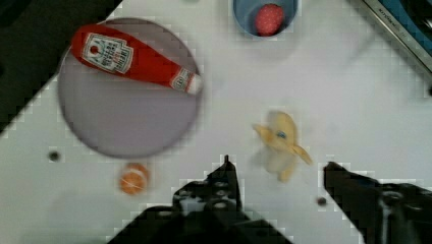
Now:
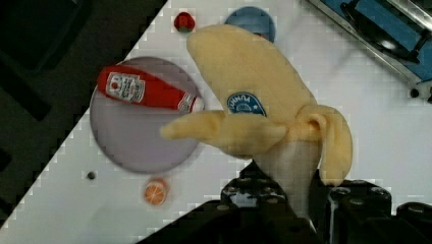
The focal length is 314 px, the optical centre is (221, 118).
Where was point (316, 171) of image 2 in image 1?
moved
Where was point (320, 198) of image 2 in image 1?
on the gripper
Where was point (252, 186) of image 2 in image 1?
on the gripper
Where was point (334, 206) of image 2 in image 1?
on the gripper
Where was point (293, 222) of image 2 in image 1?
on the gripper
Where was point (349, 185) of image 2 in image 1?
on the gripper
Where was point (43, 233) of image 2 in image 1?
out of view
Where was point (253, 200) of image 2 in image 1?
on the gripper
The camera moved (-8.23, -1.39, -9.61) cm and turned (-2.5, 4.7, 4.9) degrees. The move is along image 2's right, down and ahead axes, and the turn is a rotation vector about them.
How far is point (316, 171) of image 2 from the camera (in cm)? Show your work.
Match in image 1: it moved, so can't triangulate
Depth ~ 16.6 cm
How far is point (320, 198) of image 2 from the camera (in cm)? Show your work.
Match in image 1: it moves with the camera, so can't triangulate
Depth ~ 16.0 cm
